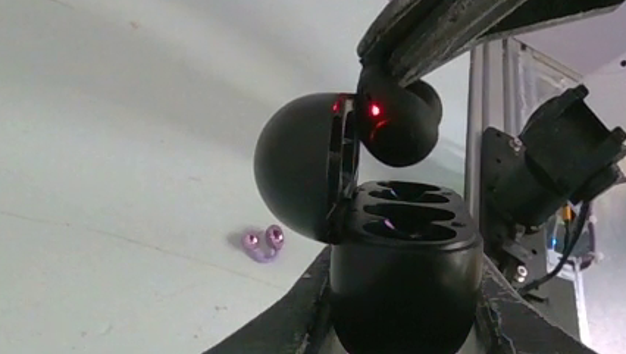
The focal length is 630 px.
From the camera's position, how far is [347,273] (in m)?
0.10

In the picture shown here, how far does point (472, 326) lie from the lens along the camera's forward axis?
0.10m

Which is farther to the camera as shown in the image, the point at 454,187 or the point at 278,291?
the point at 454,187

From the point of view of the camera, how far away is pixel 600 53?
80.5cm

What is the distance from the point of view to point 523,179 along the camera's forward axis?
560mm

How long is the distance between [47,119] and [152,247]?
12.1 centimetres

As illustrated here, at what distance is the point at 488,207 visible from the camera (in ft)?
1.92

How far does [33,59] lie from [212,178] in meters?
0.16

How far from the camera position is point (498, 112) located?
0.70 m

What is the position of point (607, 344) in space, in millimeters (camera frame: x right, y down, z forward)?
(269, 154, 543)

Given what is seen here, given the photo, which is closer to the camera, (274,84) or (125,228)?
(125,228)

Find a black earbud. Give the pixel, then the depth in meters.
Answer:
(401, 116), 0.128 meters

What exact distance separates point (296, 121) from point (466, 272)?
0.04 metres

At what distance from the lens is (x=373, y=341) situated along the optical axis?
95mm

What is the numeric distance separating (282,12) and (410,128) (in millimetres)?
554

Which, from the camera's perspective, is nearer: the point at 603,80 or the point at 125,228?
the point at 125,228

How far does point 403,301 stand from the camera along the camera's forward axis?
91 mm

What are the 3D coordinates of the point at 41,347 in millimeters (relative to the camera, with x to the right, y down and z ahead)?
(-150, 96, 383)

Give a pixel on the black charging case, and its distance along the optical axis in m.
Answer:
(401, 329), 0.093 m
